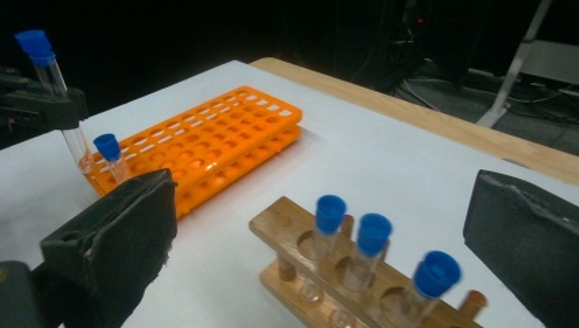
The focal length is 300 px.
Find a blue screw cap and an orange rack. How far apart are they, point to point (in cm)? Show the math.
Blue screw cap: at (374, 230), depth ≈ 14.6 cm
Orange rack: at (209, 144), depth ≈ 34.2 cm
Offset across the image ≈ 14.5 cm
Depth offset = 34.2 - 14.6 = 19.6 cm
Straight-line distance = √(offset across the image² + depth offset²) = √(14.5² + 19.6²) = 24.4 cm
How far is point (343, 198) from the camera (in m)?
0.331
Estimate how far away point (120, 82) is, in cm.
107.0
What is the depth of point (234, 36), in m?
1.455
